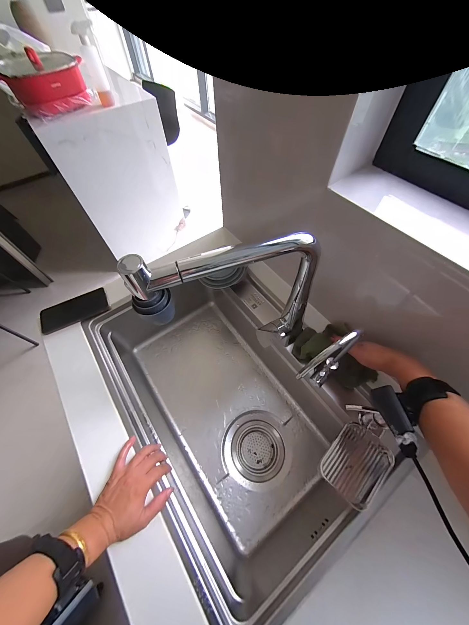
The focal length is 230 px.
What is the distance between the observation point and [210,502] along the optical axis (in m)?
0.544

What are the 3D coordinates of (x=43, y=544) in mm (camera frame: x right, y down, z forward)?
(-248, 301, 296)

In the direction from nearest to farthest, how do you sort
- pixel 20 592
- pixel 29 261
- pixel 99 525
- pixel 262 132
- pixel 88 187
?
pixel 20 592 → pixel 99 525 → pixel 262 132 → pixel 88 187 → pixel 29 261

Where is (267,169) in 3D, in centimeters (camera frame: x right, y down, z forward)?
(9.1, -39.4, 63.1)

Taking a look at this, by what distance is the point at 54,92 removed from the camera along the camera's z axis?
3.221 ft

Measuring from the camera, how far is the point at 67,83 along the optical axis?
100.8 centimetres

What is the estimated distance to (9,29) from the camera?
1.068m

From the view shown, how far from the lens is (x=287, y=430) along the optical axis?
64.2cm

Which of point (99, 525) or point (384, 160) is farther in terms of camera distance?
point (384, 160)

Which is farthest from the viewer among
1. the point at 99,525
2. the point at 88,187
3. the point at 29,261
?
the point at 29,261

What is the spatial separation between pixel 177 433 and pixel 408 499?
1.654 ft

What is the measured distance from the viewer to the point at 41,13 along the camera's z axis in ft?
4.320

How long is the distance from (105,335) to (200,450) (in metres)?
0.402

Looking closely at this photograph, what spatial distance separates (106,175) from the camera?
129.0cm

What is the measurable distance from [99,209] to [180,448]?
1.426 m

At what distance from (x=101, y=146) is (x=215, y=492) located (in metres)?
1.586

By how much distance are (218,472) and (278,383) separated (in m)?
0.282

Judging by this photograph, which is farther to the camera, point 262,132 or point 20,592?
point 262,132

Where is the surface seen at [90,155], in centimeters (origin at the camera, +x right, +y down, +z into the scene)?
(-74.3, -80.8, 117.6)

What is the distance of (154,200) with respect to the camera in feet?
5.192

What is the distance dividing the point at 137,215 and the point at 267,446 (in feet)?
5.193

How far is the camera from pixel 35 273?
161.3 cm

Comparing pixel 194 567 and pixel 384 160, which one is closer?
pixel 194 567
